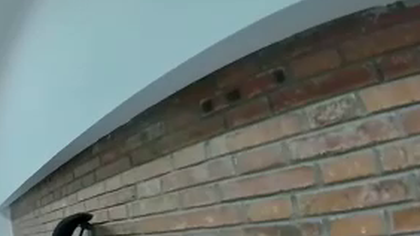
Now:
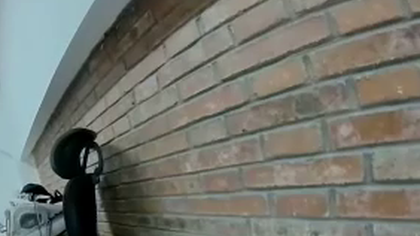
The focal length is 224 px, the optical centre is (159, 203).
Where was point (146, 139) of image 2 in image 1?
[142, 231]
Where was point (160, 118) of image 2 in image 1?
[159, 217]
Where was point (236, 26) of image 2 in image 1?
[239, 159]
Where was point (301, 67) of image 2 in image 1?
[289, 205]
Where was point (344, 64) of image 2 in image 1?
[323, 208]
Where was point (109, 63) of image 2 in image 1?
[114, 153]
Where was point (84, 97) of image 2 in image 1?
[81, 175]
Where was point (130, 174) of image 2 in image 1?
out of view
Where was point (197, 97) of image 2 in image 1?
[197, 209]
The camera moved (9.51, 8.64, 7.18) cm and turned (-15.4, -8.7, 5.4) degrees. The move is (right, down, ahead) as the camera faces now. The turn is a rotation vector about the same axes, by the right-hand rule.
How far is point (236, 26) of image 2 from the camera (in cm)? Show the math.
Match in image 1: (239, 159)
Lens distortion: too large to triangulate
Depth by eye ≈ 35.1 cm
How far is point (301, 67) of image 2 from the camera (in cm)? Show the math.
Match in image 1: (289, 205)
Lens distortion: too large to triangulate
Depth by eye ≈ 30.1 cm
